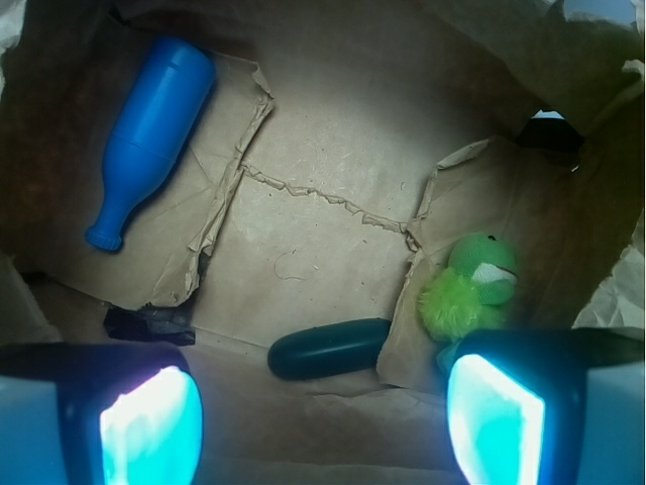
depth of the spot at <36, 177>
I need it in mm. 162
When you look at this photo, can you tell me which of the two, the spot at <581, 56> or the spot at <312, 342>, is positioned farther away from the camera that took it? spot at <312, 342>
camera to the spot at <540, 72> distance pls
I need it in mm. 118
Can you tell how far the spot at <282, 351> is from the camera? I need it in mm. 174
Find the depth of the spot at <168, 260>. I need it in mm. 180
